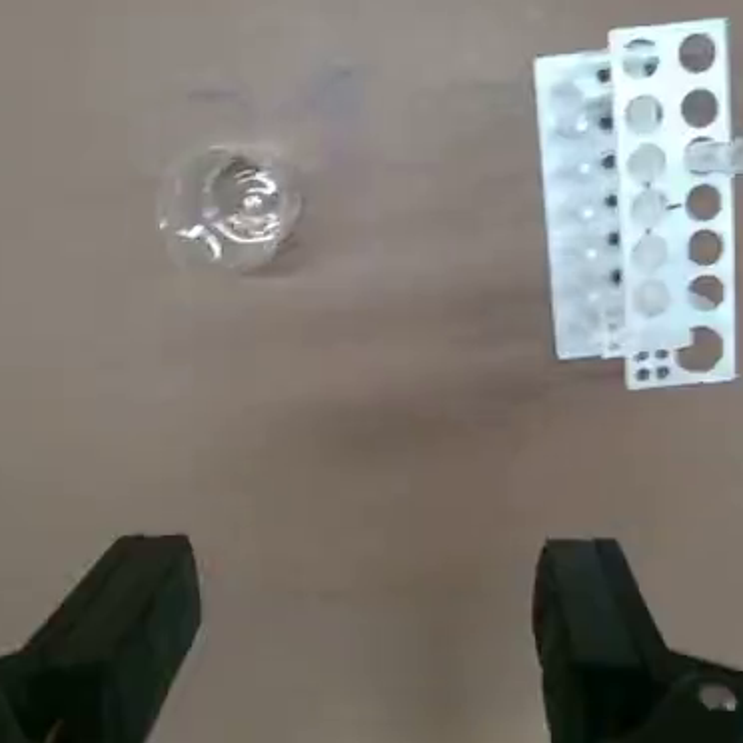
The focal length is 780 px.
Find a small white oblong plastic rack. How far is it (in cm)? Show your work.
Location: (670, 68)
Edges: (667, 25), (684, 384)
Size in the image = sqrt((684 - 667)^2 + (384 - 25)^2) = 359 px
Actual size ≈ 21.8 cm
Depth = focal length * actual size / size in the image = 780 * 21.8 / 359 = 47.4 cm
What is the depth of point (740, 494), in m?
0.606
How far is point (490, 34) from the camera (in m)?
0.540
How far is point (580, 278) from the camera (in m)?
0.565
